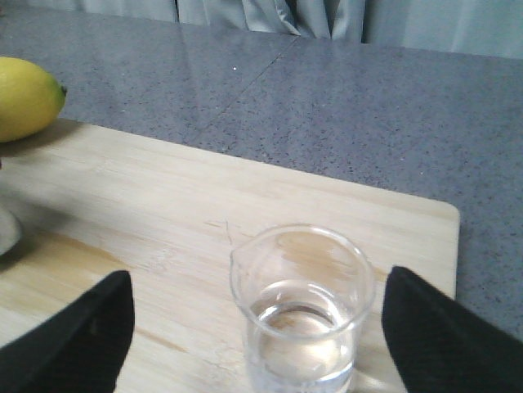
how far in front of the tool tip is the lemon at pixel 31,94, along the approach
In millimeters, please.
About 208 mm.
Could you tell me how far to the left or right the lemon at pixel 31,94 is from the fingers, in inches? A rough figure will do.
7 in left, approximately.
